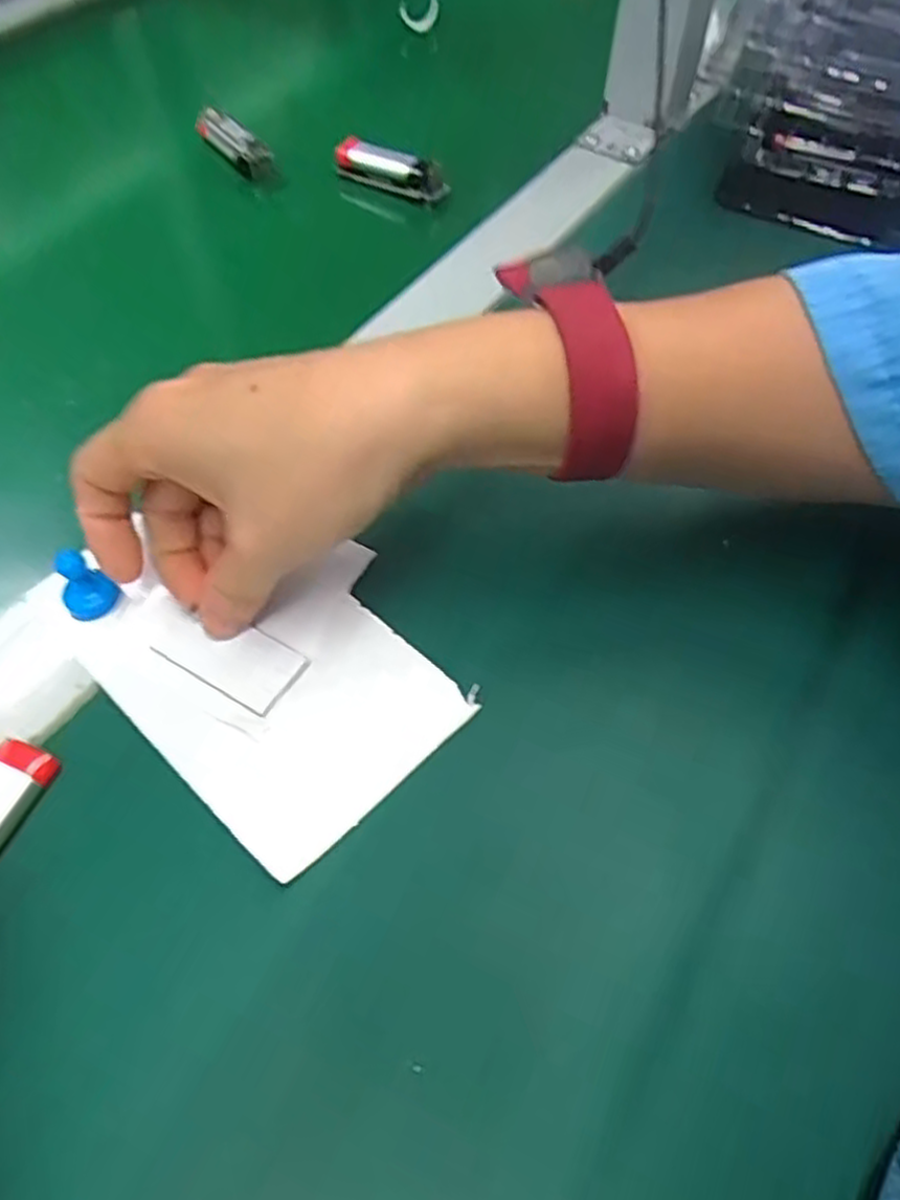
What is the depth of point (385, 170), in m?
0.433
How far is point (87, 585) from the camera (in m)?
0.262
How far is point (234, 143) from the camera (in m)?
0.448
